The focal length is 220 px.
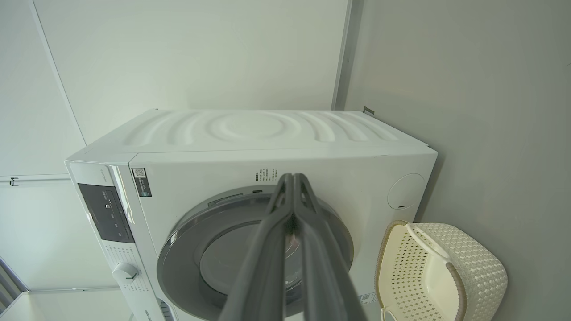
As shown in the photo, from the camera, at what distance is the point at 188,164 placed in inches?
14.93

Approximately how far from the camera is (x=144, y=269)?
49.3cm

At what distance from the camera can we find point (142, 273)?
1.638 ft

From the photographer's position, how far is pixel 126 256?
478 mm

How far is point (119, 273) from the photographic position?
48.6 cm

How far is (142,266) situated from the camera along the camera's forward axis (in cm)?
48.9
